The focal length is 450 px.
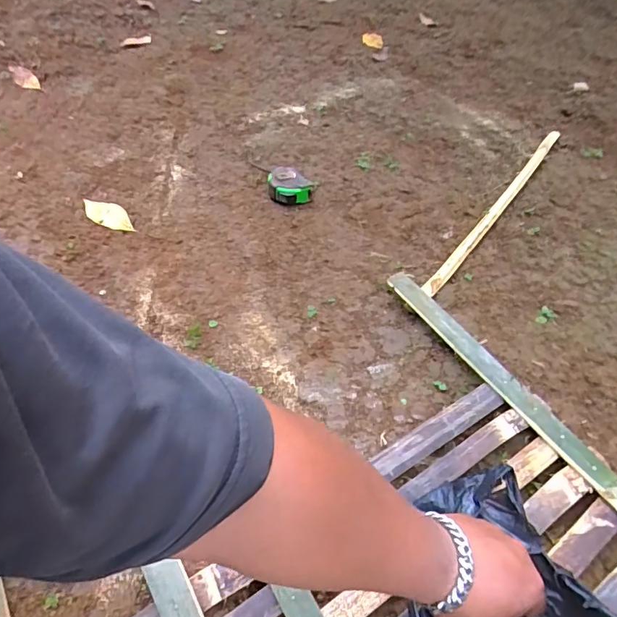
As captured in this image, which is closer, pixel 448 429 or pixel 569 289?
pixel 448 429

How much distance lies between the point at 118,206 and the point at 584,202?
86.6 cm

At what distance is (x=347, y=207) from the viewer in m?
0.825

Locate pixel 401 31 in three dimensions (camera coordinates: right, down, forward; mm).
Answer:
(270, -807, 1320)

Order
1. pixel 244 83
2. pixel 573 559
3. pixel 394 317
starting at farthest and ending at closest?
1. pixel 244 83
2. pixel 394 317
3. pixel 573 559

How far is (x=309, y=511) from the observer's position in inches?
8.64

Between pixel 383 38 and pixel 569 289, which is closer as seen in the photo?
pixel 569 289

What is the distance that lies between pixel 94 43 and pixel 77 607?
136.9cm

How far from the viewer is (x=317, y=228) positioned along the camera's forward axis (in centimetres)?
78.0

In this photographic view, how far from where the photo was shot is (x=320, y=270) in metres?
0.721

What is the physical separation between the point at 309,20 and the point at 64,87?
71.1 cm

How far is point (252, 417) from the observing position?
0.205m

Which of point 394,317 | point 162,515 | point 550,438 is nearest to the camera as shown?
point 162,515

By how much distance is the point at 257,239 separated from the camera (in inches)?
29.91

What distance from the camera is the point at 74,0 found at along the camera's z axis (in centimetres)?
149.1

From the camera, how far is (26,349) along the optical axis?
13.5 cm

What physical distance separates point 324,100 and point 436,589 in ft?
3.346

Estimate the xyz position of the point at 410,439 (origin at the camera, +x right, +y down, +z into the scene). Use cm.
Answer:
(11.7, 15.1, 51.4)

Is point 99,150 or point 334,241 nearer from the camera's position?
point 334,241

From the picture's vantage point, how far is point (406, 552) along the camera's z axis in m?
0.289

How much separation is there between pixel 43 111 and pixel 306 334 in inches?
33.52

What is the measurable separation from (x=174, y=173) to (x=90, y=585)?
0.681 meters

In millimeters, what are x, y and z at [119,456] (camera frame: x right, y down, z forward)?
(-64, 50, 152)
